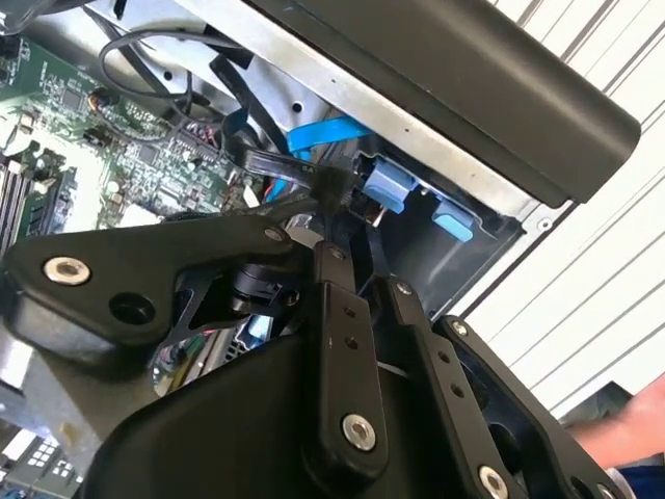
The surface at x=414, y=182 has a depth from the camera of 16 cm.
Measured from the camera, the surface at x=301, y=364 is 8 cm away.
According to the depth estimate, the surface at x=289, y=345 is 9 cm from the camera.
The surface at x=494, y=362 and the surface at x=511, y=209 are 6 cm apart.
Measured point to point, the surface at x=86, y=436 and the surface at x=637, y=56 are 34 cm apart.
